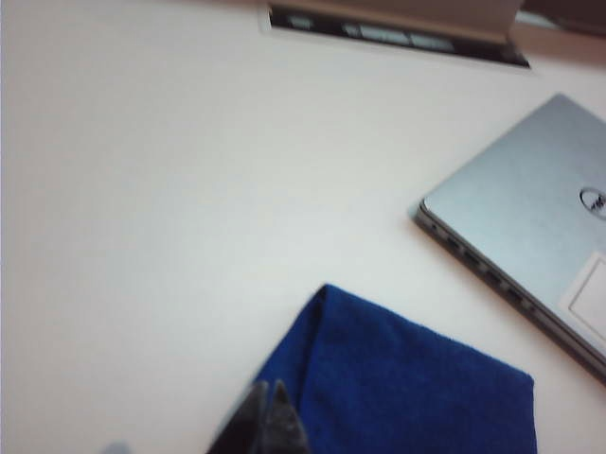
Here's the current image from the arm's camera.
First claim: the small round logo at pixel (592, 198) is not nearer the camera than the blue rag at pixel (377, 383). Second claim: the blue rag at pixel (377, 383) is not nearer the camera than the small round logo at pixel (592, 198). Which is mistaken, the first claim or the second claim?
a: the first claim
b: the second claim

b

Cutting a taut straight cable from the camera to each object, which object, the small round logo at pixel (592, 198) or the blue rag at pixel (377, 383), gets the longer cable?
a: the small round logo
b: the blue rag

a

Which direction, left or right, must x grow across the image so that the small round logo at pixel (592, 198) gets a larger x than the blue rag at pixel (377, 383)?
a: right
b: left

a

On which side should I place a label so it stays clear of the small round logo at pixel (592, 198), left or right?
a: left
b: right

a

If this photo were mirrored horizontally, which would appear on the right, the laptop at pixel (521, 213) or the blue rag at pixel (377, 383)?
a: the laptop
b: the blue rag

b

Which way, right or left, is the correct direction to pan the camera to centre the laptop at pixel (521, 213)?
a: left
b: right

b

